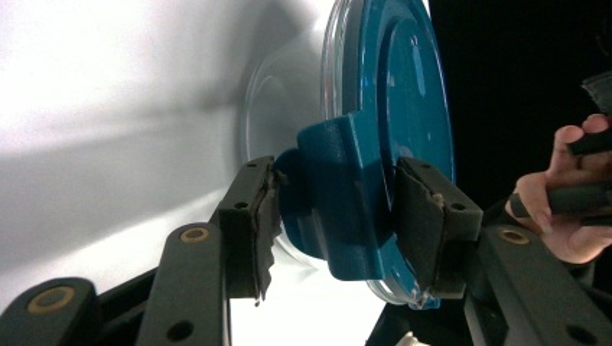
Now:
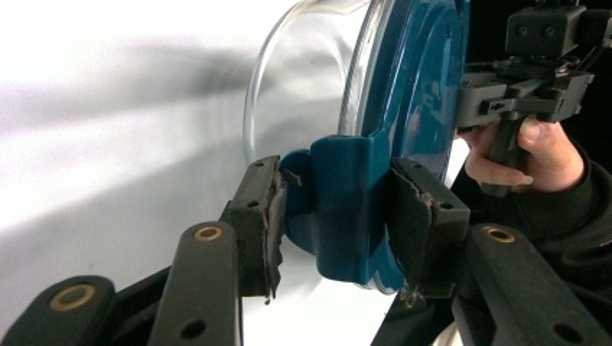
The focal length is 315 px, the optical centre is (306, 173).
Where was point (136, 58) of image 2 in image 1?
[211, 42]
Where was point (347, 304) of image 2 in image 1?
[340, 334]
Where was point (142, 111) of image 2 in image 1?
[208, 113]
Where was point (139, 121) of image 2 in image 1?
[203, 126]
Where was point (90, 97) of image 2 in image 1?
[159, 89]
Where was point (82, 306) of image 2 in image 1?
on the gripper
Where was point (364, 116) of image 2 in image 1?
moved
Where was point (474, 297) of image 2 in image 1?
on the gripper
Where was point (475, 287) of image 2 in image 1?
on the gripper
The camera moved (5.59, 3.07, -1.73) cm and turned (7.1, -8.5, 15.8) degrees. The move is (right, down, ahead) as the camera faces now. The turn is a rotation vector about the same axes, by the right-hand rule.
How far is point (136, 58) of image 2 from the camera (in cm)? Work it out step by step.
Match in image 1: (211, 42)
Lens distortion: small
Without the rotation = (211, 42) rotated by (-7.1, 8.5, -15.8) degrees = (238, 111)
Disparity in x = 238 − 136 = 102 px
Pixels from centre = 238 − 306 = -68 px
Depth = (focal length × move right − pixels from centre × move ahead) ÷ disparity = (315 × 5.59 − (-68) × (-1.73)) ÷ 102 = (1760.85 − 117.64) ÷ 102 = 1643.21 ÷ 102 = 16.1 cm
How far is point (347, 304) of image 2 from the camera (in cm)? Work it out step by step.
Match in image 1: (340, 334)
Lens distortion: small
Without the rotation = (340, 334) rotated by (-7.1, 8.5, -15.8) degrees = (446, 370)
Disparity in x = 446 − 347 = 99 px
Pixels from centre = 446 − 306 = 140 px
Depth = (focal length × move right − pixels from centre × move ahead) ÷ disparity = (315 × 5.59 − 140 × (-1.73)) ÷ 99 = (1760.85 − (-242.2)) ÷ 99 = 2003.05 ÷ 99 = 20.2 cm
